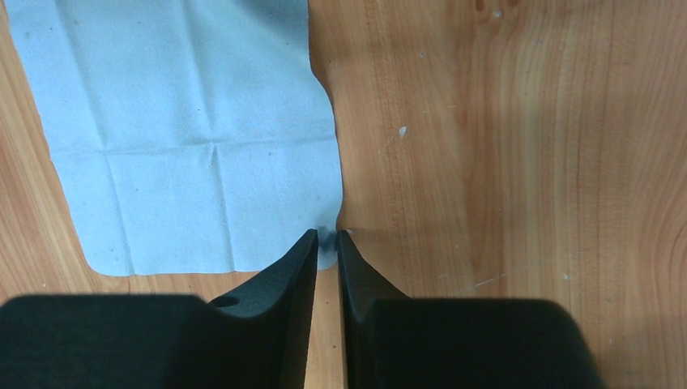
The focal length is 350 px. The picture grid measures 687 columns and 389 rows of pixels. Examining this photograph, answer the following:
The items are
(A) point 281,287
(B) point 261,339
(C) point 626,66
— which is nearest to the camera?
(B) point 261,339

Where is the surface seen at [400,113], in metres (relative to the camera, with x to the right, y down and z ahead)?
(0.023, -0.030, 0.134)

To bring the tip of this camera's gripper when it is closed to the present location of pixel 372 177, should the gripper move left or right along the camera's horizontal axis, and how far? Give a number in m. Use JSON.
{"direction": "right", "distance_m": 0.019}

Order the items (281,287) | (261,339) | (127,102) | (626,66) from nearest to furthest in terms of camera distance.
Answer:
(261,339), (281,287), (626,66), (127,102)

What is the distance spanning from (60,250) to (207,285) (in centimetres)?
8.2

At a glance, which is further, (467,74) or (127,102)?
(127,102)

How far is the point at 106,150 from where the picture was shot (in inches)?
6.23

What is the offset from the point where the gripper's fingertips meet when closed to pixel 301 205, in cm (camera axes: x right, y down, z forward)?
(-1.1, -1.4, 0.2)

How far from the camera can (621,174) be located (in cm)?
12.7

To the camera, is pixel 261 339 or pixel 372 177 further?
pixel 372 177

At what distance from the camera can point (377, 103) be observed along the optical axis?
0.14m

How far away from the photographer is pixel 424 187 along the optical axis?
0.461 feet

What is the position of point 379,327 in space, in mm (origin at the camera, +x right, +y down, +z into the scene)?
(4, 13, 34)

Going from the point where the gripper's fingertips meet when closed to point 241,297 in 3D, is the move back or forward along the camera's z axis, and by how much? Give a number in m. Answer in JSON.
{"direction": "back", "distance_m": 0.071}

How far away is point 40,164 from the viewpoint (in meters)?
0.17

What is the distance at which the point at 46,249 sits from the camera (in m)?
0.18

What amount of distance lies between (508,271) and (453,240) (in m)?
0.03

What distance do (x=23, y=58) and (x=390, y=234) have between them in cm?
17.9

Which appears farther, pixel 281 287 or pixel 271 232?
pixel 271 232

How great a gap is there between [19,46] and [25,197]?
7.2 cm

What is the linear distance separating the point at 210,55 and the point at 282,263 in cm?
9.2

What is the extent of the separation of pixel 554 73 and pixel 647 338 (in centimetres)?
11.5

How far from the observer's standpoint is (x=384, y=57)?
5.12 inches

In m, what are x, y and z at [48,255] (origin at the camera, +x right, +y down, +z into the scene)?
(-0.153, 0.033, 0.181)

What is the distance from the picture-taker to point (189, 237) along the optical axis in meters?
0.16

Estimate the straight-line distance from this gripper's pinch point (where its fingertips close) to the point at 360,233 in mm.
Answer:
15

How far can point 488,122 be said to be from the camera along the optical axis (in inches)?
5.13
